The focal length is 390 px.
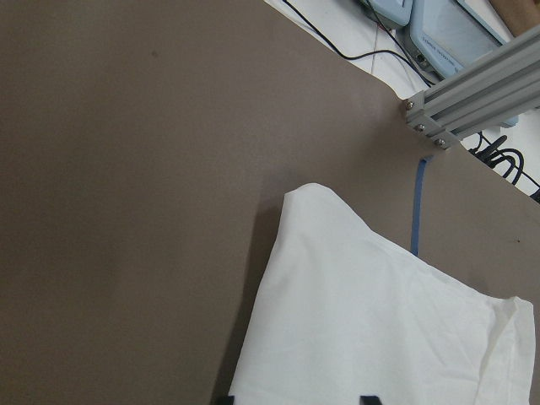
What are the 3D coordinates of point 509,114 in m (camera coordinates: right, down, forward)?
(0.226, -0.086, 0.371)

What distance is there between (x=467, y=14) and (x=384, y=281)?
685 millimetres

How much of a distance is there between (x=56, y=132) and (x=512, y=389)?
1.504 ft

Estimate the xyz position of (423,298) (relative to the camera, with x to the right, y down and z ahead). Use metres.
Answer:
(0.137, 0.084, 0.353)

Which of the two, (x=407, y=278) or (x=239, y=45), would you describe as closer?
(x=239, y=45)

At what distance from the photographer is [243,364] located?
247 mm

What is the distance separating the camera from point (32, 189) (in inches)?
8.41

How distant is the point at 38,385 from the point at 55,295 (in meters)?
0.043

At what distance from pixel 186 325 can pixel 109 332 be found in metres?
0.044

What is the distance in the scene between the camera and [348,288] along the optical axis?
31.1 cm

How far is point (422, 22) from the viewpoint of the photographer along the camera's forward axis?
65.7 centimetres

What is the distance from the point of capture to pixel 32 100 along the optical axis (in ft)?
0.742

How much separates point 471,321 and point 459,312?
0.019 metres

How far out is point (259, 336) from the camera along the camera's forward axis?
257 mm

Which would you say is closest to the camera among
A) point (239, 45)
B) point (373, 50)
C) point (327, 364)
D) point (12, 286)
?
point (12, 286)

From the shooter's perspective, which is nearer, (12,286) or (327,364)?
(12,286)

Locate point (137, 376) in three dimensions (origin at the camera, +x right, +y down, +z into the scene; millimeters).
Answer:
(-73, 95, 216)

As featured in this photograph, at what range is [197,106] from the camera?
28.6 centimetres

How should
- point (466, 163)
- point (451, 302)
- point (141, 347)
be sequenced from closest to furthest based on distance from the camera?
1. point (141, 347)
2. point (451, 302)
3. point (466, 163)

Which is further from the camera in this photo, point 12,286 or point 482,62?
point 482,62

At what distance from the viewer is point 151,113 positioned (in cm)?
26.5

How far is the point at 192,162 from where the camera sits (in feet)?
0.889

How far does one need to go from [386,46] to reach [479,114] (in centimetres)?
30.9
